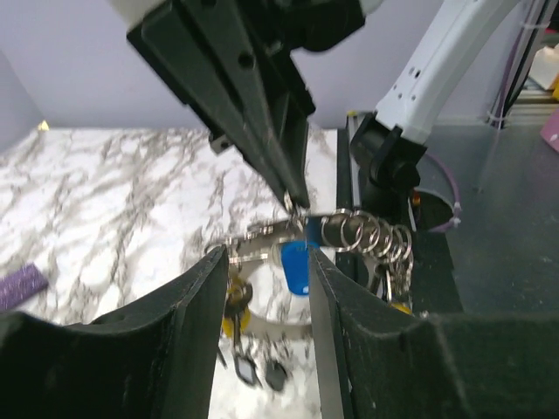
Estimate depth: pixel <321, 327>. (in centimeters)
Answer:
10.6 centimeters
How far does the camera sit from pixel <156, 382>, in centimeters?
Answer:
6.8 centimeters
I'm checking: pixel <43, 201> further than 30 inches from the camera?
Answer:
No
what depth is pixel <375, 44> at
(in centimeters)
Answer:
64.4 centimeters
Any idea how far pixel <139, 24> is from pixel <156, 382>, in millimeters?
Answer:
178 millimeters
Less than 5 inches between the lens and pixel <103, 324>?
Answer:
Yes
